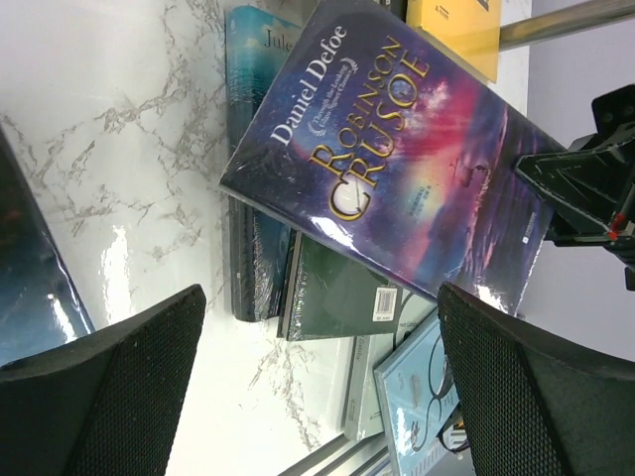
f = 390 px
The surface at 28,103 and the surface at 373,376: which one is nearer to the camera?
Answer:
Comparing the surface at 28,103 with the surface at 373,376, the nearer to the camera is the surface at 28,103.
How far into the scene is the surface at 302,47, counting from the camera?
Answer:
Measured from the camera, the surface at 302,47 is 0.220 m away.
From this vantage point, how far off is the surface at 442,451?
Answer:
From the lens, the surface at 442,451 is about 0.566 m away.
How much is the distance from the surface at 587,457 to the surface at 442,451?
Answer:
The vector from the surface at 587,457 to the surface at 442,451 has a length of 0.585 m.
